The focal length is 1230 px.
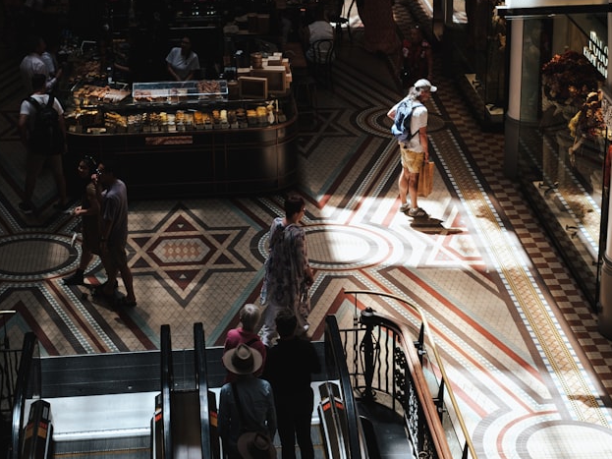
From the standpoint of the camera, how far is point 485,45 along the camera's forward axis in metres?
15.3

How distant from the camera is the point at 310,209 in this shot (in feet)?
42.6

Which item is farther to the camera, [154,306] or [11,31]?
[11,31]

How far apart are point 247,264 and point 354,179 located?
247cm

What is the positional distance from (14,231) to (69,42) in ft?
13.6

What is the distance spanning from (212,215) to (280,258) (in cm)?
372

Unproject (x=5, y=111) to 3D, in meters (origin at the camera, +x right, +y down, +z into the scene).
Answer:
(-3.87, -1.52, 16.02)

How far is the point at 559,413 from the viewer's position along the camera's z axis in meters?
9.39

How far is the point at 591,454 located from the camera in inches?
349

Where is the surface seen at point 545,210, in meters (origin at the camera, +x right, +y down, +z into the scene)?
(2.47, -0.19, 12.55)

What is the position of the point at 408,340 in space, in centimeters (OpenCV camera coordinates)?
(70, 77, 845)

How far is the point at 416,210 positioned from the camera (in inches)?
504

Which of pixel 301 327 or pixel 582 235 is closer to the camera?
pixel 301 327

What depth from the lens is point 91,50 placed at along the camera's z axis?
15469mm

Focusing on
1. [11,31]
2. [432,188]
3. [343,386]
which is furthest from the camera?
[11,31]

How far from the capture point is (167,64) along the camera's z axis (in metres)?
14.4

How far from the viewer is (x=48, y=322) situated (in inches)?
424

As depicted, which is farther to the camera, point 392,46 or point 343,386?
point 392,46

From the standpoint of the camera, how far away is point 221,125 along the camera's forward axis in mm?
13142

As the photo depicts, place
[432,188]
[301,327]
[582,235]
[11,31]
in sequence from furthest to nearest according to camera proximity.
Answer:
[11,31] > [432,188] > [582,235] > [301,327]

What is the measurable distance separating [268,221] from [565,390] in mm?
4157

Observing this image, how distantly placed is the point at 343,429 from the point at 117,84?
7.22m

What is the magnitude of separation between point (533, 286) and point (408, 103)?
88.3 inches
